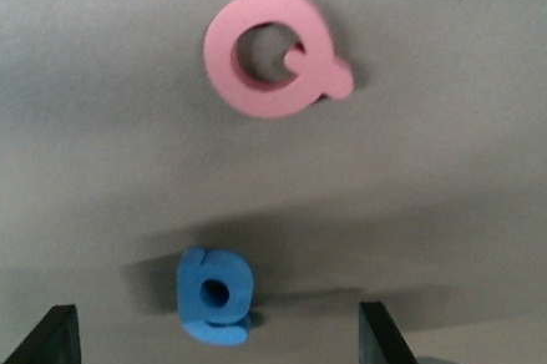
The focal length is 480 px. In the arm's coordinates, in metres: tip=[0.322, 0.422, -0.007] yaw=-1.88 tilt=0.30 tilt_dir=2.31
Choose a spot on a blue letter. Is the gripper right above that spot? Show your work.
Blue letter: at (214, 298)
Spot straight below the gripper: (219, 310)
Offset right in the picture ≈ -0.001 m
Offset up in the picture ≈ 0.010 m
Picture right, in the arm's axes = (cos(yaw), sin(yaw)) = (cos(-1.88), sin(-1.88)) = (-0.304, -0.953)
Picture up, in the arm's axes = (-sin(yaw), cos(yaw)) = (0.953, -0.304)
Move = offset right · picture right + offset up · picture up = -0.001 · (-0.304, -0.953) + 0.010 · (0.953, -0.304) = (0.010, -0.002) m
New position = tip + move = (0.322, 0.422) + (0.010, -0.002) = (0.332, 0.420) m
Length of the move = √(0.010² + (-0.002)²) = 0.010 m
Lined up (within 0.02 m)? 0.010 < 0.02, so yes
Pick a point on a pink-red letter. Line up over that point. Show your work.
Pink-red letter: at (275, 55)
Spot straight below the gripper: (219, 310)
Offset right in the picture ≈ 0.018 m
Offset up in the picture ≈ 0.089 m
Picture right, in the arm's axes = (cos(yaw), sin(yaw)) = (cos(-1.88), sin(-1.88)) = (-0.304, -0.953)
Picture up, in the arm's axes = (-sin(yaw), cos(yaw)) = (0.953, -0.304)
Move = offset right · picture right + offset up · picture up = 0.018 · (-0.304, -0.953) + 0.089 · (0.953, -0.304) = (0.079, -0.044) m
New position = tip + move = (0.322, 0.422) + (0.079, -0.044) = (0.401, 0.378) m
Length of the move = √(0.079² + (-0.044)²) = 0.090 m
Lined up to begin with (within 0.02 m)? 0.090 ≥ 0.02, so no
